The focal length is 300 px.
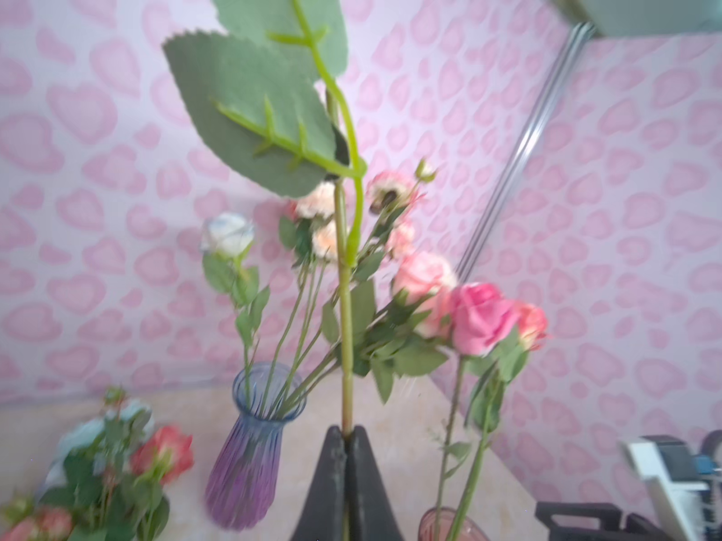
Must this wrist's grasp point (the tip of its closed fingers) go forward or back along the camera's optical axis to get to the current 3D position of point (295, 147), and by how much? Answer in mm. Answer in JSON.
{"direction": "back", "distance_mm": 19}

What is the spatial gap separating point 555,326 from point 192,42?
88.8 centimetres

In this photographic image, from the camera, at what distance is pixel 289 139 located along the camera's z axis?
0.07m

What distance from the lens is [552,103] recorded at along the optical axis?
0.79 meters

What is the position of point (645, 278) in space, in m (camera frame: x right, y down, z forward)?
(0.578, 0.015, 0.652)

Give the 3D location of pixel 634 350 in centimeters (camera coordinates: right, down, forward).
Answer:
(56.1, 15.5, 65.6)

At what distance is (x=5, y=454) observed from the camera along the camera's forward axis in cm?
40.7

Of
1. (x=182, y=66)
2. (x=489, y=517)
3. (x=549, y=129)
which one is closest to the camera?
(x=182, y=66)

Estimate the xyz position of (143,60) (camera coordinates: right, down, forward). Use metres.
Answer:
(-0.303, -0.275, 0.403)

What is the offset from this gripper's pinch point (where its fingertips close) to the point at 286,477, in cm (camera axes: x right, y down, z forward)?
(-12.9, 29.7, 44.4)

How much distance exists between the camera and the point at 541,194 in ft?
2.68

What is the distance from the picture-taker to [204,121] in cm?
7.4

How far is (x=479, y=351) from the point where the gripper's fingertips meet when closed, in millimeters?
188

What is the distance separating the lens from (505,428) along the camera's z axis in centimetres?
84.1

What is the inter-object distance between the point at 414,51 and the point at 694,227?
2.020ft

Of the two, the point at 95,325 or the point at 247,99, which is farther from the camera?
the point at 95,325

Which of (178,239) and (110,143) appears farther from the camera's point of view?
(178,239)

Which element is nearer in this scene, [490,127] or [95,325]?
[95,325]

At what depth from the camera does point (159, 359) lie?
59.1cm

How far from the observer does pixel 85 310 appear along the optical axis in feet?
1.60

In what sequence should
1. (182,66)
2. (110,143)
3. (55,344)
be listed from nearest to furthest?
(182,66)
(110,143)
(55,344)

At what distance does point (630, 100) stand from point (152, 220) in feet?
3.25

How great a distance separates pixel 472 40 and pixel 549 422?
83.7 centimetres

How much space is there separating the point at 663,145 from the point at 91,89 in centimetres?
100.6

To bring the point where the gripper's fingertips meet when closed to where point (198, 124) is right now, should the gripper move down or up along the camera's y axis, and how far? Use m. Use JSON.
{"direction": "up", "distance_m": 0.085}

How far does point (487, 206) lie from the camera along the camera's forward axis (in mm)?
896

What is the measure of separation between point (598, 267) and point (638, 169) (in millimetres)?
202
